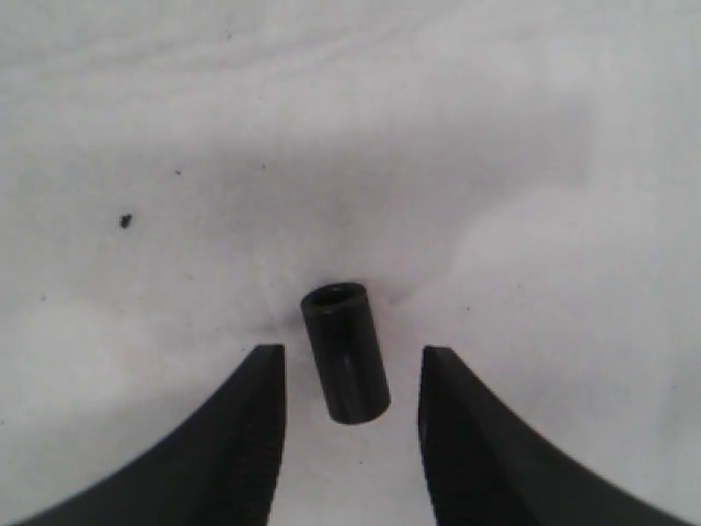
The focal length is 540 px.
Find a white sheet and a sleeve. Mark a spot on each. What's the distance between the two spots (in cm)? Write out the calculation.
White sheet: pixel (526, 144), depth ≈ 15.9 cm
Sleeve: pixel (347, 353), depth ≈ 14.3 cm
Difference in the image plane ≈ 7.8 cm
Depth difference = 15.9 - 14.3 = 1.6 cm
Distance = √(difference in the image plane² + depth difference²) = √(7.8² + 1.6²) = 8.0 cm
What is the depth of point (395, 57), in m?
0.139
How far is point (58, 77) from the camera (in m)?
0.115
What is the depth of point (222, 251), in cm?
13.6
